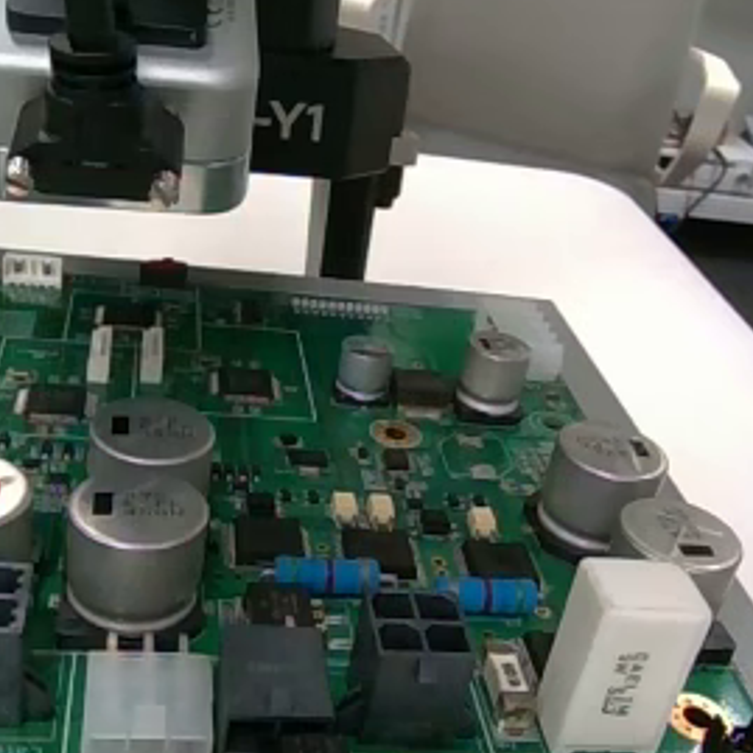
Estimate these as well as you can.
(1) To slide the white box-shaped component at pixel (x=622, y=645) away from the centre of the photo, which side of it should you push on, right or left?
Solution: left
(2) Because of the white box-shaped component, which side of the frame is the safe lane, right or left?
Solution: left
